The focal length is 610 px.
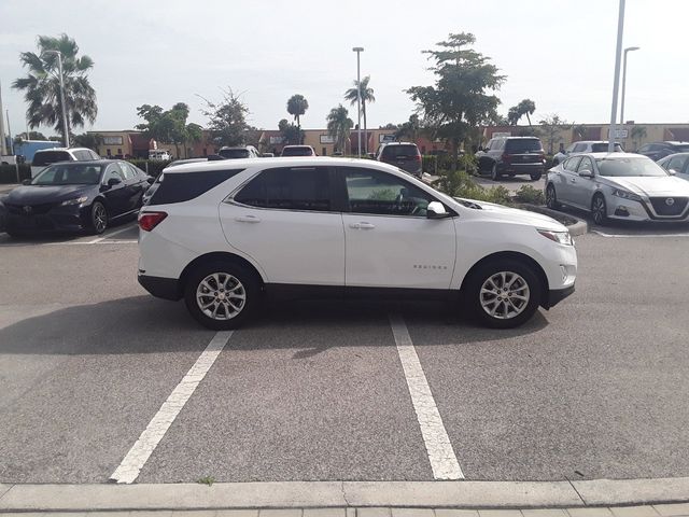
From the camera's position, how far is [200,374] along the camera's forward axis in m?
4.97

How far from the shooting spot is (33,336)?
6.09m

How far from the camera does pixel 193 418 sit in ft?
13.7

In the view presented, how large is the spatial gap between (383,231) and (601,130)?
2289 inches

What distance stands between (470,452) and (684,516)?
1.15 metres

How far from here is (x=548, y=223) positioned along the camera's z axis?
6.19m

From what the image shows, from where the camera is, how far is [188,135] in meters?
51.4

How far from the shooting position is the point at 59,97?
38.2 meters

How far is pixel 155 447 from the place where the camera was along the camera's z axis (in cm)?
380

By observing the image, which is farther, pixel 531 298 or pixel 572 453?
pixel 531 298

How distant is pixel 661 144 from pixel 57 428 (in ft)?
92.2

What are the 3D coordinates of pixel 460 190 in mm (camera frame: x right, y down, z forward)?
(2611, -1542, 13648)

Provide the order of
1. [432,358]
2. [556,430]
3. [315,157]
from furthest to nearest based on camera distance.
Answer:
1. [315,157]
2. [432,358]
3. [556,430]

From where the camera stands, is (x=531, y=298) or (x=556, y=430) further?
(x=531, y=298)

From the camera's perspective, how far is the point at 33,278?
8836mm

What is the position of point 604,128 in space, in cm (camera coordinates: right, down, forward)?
(2487, -1241, 5788)

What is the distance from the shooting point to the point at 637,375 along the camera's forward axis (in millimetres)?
4902

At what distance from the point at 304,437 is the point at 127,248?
8278 millimetres

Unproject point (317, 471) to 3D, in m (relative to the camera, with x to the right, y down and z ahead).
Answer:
(-0.16, 1.23, 3.51)

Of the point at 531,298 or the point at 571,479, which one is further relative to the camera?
the point at 531,298

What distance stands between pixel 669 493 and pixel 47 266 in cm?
920

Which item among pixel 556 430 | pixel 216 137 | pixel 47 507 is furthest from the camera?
pixel 216 137

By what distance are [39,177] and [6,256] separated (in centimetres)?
311
